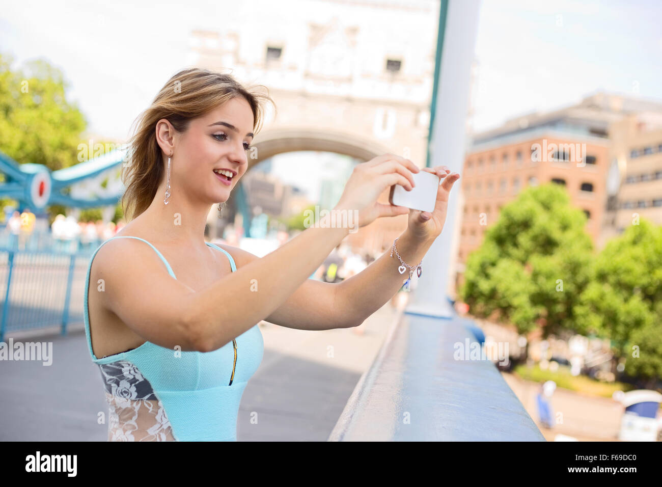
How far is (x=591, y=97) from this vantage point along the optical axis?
208 ft

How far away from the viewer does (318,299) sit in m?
1.62

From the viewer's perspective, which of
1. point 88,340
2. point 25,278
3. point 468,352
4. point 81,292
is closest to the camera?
point 88,340

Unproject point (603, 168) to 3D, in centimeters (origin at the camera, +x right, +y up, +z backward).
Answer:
(2299, 633, -5091)

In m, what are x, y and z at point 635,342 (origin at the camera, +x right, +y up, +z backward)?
(14.28, -4.65, -28.33)

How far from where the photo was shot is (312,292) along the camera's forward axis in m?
1.63

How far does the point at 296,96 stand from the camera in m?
27.1

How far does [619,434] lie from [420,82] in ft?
55.2

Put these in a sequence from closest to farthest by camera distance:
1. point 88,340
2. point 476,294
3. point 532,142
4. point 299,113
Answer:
point 88,340 → point 299,113 → point 476,294 → point 532,142

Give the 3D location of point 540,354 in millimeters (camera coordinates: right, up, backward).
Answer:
(14315, -7585, -41344)

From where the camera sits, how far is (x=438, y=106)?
5.50 metres

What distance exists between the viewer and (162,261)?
1195 mm

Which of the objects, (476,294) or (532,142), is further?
(532,142)

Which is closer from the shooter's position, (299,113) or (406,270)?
(406,270)

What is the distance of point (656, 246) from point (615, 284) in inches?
99.7

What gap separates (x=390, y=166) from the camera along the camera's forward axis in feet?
3.72

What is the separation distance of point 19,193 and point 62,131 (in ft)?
60.0

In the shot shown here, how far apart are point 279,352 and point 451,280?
40445mm

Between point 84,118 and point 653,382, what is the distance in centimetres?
3238

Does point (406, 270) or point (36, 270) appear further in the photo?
point (36, 270)

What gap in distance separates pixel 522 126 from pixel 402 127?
42211 millimetres

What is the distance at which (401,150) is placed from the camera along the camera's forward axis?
87.0 ft

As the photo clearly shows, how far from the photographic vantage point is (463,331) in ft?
14.1
